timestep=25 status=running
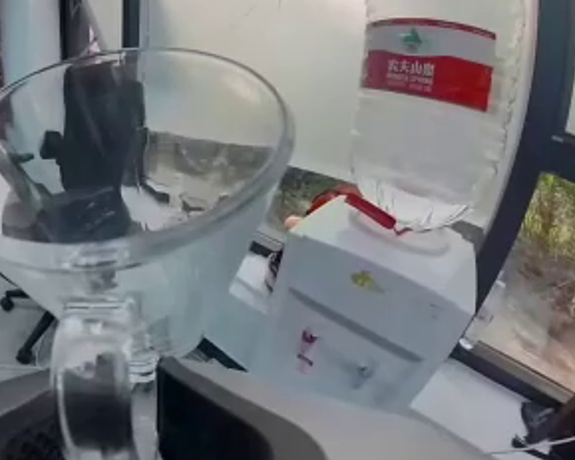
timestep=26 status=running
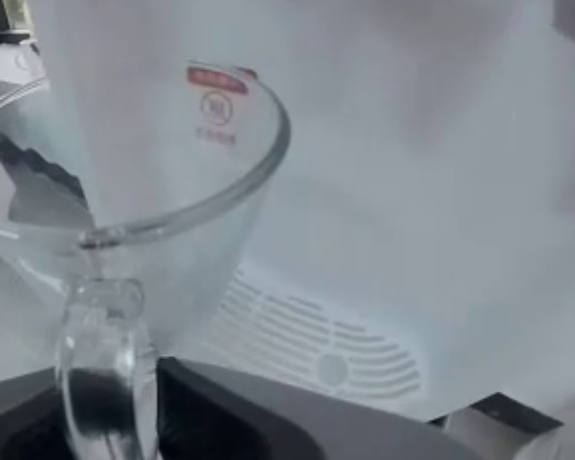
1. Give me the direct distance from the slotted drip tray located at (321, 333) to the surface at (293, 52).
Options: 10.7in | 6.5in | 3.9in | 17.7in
6.5in
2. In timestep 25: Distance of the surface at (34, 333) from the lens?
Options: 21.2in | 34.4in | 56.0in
34.4in
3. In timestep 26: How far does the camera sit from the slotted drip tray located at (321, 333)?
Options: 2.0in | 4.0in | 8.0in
8.0in
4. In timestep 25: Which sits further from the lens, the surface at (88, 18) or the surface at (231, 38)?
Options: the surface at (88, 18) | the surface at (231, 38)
the surface at (88, 18)
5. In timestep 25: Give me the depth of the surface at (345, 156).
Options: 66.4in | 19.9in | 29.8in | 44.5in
44.5in
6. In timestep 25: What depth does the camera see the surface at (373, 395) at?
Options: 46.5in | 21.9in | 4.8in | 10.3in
21.9in
